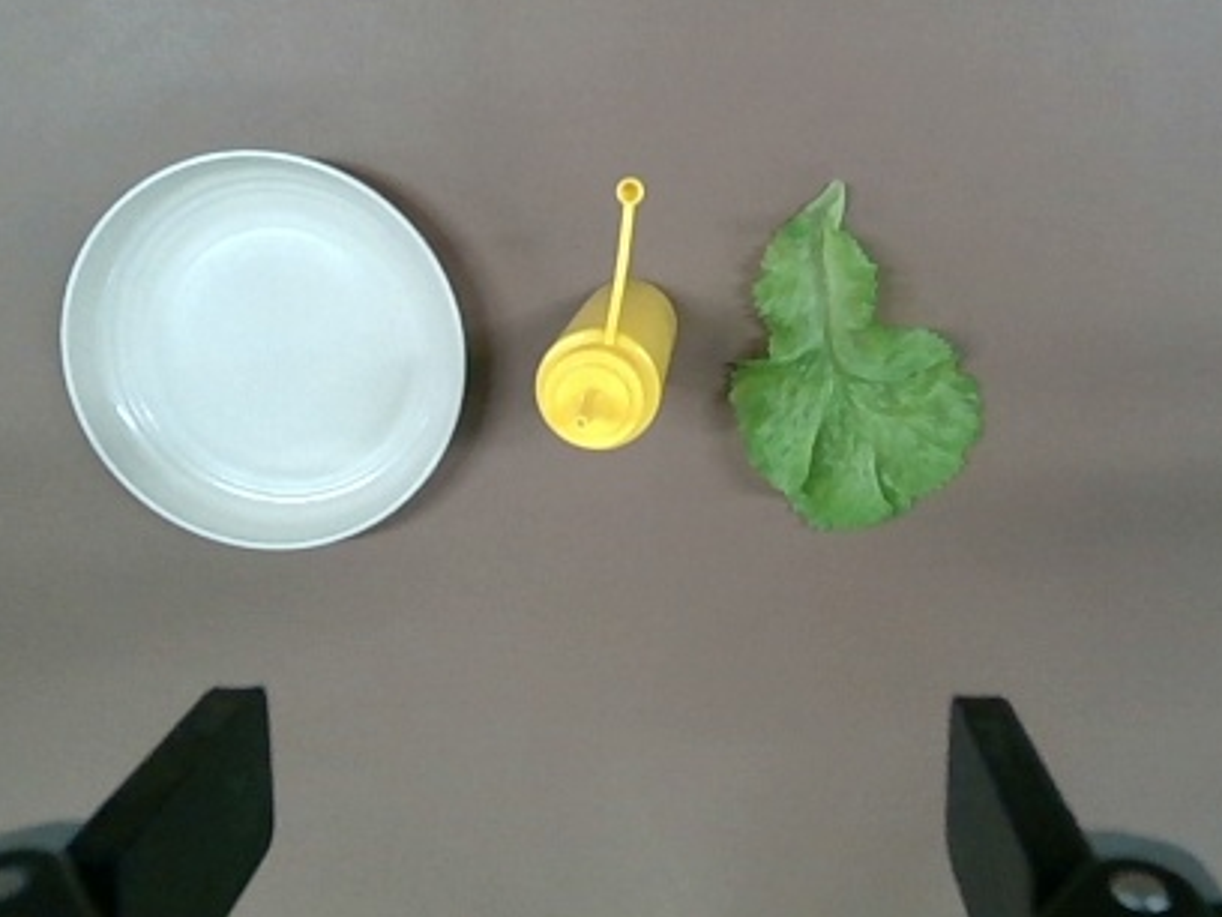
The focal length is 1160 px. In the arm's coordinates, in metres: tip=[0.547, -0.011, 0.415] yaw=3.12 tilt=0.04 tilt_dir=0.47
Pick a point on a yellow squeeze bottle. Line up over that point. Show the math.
Yellow squeeze bottle: pixel (609, 373)
Spot straight below the gripper: (693, 309)
Error right in the image: about -0.028 m
Error up in the image: about -0.002 m
Image right, in the arm's axes = (cos(yaw), sin(yaw)) = (cos(3.12), sin(3.12)) = (-1.000, 0.022)
Image up, in the arm's axes = (-sin(yaw), cos(yaw)) = (-0.022, -1.000)
Move = error right * image right + error up * image up = -0.028 * (-1.000, 0.022) + (-0.002) * (-0.022, -1.000) = (0.028, 0.001) m
New position = tip + move = (0.547, -0.011) + (0.028, 0.001) = (0.575, -0.010) m
Distance to move = sqrt(0.028^2 + 0.001^2) = 0.028 m
Lined up before the move (within 0.02 m)? 0.028 >= 0.02, so no
